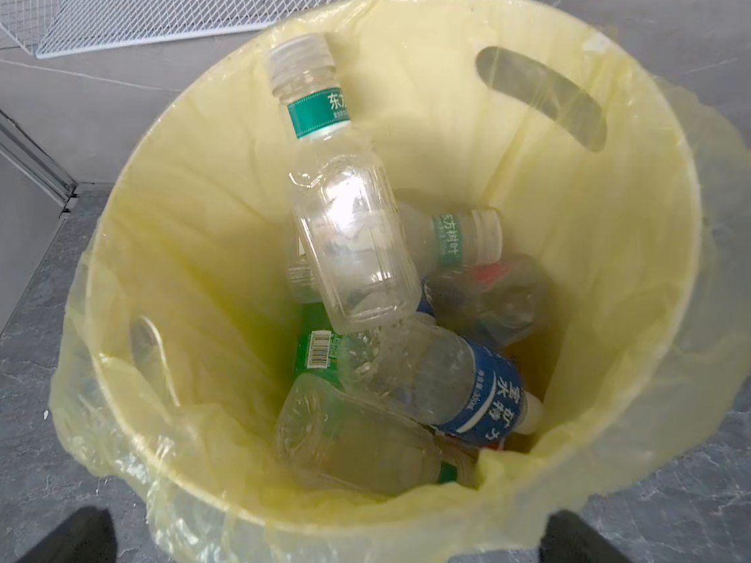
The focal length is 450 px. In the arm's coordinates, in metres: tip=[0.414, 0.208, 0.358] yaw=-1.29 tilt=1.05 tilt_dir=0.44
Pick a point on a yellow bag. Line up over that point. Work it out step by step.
Yellow bag: pixel (338, 538)
Going straight down, the gripper lands at: (360, 540)
Gap right in the picture ≈ -0.006 m
Gap up in the picture ≈ 0.001 m
Picture right, in the arm's axes = (cos(yaw), sin(yaw)) = (cos(-1.29), sin(-1.29)) = (0.277, -0.961)
Picture up, in the arm's axes = (-sin(yaw), cos(yaw)) = (0.961, 0.277)
Move = gap right × picture right + gap up × picture up = -0.006 × (0.277, -0.961) + 0.001 × (0.961, 0.277) = (-0.001, 0.006) m
New position = tip + move = (0.414, 0.208) + (-0.001, 0.006) = (0.413, 0.214) m
Distance to move = √((-0.001)² + 0.006²) = 0.006 m
Already lined up (within 0.02 m)? 0.006 < 0.02, so yes
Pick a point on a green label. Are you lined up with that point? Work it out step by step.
Green label: pixel (320, 112)
Going straight down, the gripper lands at: (360, 540)
Gap right in the picture ≈ -0.017 m
Gap up in the picture ≈ 0.202 m
Picture right, in the arm's axes = (cos(yaw), sin(yaw)) = (cos(-1.29), sin(-1.29)) = (0.277, -0.961)
Picture up, in the arm's axes = (-sin(yaw), cos(yaw)) = (0.961, 0.277)
Move = gap right × picture right + gap up × picture up = -0.017 × (0.277, -0.961) + 0.202 × (0.961, 0.277) = (0.189, 0.072) m
New position = tip + move = (0.414, 0.208) + (0.189, 0.072) = (0.603, 0.280) m
Distance to move = √(0.189² + 0.072²) = 0.202 m
Lined up (within 0.02 m)? 0.202 ≥ 0.02, so no
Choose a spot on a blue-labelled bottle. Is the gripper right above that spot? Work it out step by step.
Blue-labelled bottle: pixel (472, 394)
Going straight down, the gripper lands at: (360, 540)
Gap right in the picture ≈ 0.048 m
Gap up in the picture ≈ 0.084 m
Picture right, in the arm's axes = (cos(yaw), sin(yaw)) = (cos(-1.29), sin(-1.29)) = (0.277, -0.961)
Picture up, in the arm's axes = (-sin(yaw), cos(yaw)) = (0.961, 0.277)
Move = gap right × picture right + gap up × picture up = 0.048 × (0.277, -0.961) + 0.084 × (0.961, 0.277) = (0.094, -0.023) m
New position = tip + move = (0.414, 0.208) + (0.094, -0.023) = (0.508, 0.185) m
Distance to move = √(0.094² + (-0.023)²) = 0.097 m
Lined up (within 0.02 m)? 0.097 ≥ 0.02, so no
